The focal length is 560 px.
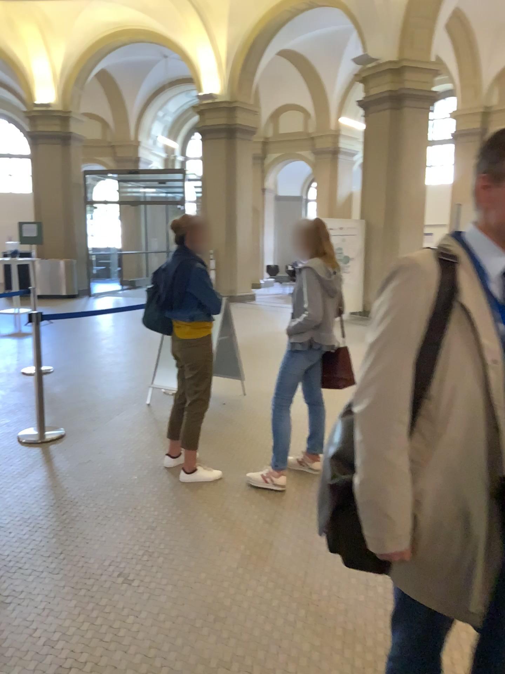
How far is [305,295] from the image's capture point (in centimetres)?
329

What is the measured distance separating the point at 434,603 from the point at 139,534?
6.47ft

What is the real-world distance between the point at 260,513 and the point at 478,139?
2410 mm

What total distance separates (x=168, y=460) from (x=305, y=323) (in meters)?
1.36

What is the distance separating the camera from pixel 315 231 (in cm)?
333

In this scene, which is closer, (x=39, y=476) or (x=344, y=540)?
(x=344, y=540)

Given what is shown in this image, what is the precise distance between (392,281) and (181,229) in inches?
90.0

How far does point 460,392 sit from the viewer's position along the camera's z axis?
1.18 metres

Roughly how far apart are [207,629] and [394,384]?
1.53 metres

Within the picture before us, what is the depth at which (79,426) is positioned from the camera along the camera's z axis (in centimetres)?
451

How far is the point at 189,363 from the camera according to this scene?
11.4 feet

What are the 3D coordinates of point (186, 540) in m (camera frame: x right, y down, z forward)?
(-0.34, 1.04, 2.85)

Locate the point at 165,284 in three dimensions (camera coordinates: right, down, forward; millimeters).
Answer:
(-530, -305, 3395)

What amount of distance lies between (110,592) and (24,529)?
2.57 ft

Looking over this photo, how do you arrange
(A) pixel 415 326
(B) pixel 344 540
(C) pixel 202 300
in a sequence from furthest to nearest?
(C) pixel 202 300
(B) pixel 344 540
(A) pixel 415 326

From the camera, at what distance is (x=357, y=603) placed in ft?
7.81

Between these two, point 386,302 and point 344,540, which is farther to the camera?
point 344,540

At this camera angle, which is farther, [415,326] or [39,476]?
[39,476]

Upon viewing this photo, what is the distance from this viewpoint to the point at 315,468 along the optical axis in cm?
368

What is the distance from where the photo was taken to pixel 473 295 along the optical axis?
1205mm

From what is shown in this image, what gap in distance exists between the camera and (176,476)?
3.58 m

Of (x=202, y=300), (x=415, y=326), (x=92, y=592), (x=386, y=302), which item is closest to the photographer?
(x=415, y=326)

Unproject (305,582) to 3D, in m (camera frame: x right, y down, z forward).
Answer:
(0.23, 1.10, 2.50)
